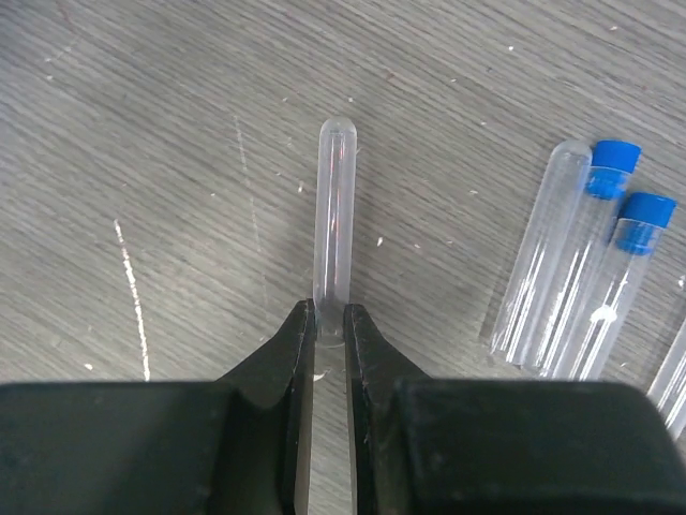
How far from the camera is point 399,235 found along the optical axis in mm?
151

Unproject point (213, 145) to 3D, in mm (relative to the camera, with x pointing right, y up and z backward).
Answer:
(-45, 43, -154)

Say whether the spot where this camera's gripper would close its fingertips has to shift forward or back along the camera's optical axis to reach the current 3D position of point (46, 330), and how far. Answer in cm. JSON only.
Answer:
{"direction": "forward", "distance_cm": 2.1}

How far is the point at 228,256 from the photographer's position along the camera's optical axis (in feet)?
0.521

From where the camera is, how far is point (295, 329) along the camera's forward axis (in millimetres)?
113

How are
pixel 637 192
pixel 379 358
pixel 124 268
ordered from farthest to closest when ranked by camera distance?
1. pixel 124 268
2. pixel 637 192
3. pixel 379 358

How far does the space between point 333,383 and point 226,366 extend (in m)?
0.042

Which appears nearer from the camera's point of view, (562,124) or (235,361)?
(562,124)

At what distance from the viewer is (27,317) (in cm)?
17.0

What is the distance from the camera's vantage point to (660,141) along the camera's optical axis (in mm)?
139

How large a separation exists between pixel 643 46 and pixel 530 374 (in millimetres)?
116

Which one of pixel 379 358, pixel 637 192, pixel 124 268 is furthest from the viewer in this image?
pixel 124 268

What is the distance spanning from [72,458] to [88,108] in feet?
0.536

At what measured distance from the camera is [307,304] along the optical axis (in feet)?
0.462

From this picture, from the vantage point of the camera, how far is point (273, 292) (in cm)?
15.8

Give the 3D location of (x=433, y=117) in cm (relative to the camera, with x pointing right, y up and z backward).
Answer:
(3.3, 5.0, -14.5)

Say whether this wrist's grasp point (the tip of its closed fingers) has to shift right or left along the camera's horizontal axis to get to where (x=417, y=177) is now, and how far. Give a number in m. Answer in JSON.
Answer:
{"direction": "right", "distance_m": 0.030}

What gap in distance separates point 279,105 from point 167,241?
0.066 meters

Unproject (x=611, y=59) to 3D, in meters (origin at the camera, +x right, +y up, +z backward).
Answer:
(0.091, 0.067, -0.138)

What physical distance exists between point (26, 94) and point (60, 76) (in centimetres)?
1.6

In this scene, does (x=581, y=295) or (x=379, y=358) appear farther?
(x=581, y=295)

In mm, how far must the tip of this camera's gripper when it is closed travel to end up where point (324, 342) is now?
14

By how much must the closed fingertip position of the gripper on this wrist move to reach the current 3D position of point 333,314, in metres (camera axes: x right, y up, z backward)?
(0.001, -0.001, -0.004)

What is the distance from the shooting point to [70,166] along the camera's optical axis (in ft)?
0.528

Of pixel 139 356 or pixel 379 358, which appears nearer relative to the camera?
pixel 379 358

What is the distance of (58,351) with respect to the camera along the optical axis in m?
0.171

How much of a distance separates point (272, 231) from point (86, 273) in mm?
78
